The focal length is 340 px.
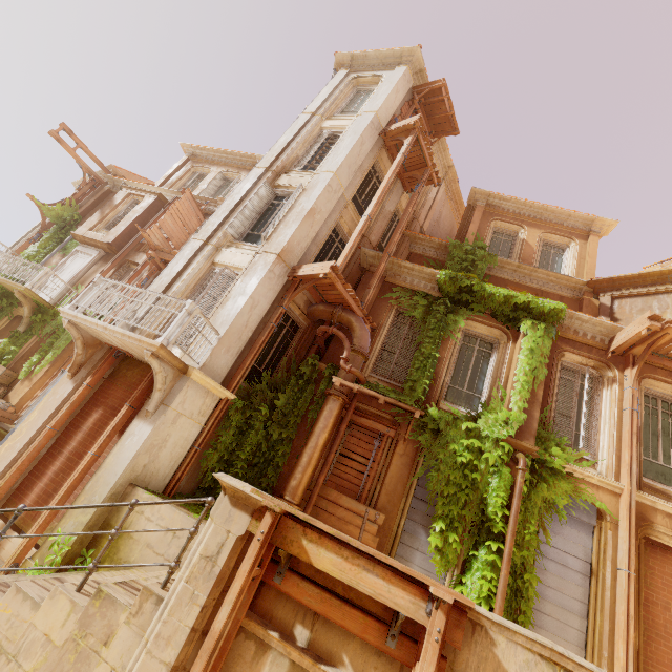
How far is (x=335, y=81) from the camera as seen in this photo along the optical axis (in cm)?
1502

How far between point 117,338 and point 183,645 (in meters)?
5.95

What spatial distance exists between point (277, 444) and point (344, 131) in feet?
37.9

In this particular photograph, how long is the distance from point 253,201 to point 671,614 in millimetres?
15207

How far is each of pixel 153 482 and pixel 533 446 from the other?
29.1 ft

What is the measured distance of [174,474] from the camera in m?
7.25

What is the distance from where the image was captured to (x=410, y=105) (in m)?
14.8

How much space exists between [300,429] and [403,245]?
32.5 ft

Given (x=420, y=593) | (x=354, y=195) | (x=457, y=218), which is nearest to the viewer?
(x=420, y=593)

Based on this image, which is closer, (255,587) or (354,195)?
(255,587)

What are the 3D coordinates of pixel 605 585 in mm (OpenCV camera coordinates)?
(5933, 5494, 7402)

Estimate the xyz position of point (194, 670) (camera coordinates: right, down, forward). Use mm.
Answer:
(-1209, 2863, 2877)

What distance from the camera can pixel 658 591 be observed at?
25.0 ft

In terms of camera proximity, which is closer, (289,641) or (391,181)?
(289,641)

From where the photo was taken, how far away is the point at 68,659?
10.9 ft

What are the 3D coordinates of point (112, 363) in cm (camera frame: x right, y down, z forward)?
(-543, 68, 817)

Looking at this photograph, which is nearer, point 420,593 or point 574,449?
point 420,593

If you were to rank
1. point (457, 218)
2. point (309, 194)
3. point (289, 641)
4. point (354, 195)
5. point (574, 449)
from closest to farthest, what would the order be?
point (289, 641) < point (574, 449) < point (309, 194) < point (354, 195) < point (457, 218)

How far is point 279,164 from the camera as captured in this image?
40.1 ft

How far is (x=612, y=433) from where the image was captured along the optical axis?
353 inches

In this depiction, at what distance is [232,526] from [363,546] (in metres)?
1.40

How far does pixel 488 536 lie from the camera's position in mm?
7609

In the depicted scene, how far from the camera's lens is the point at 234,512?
3.60 meters
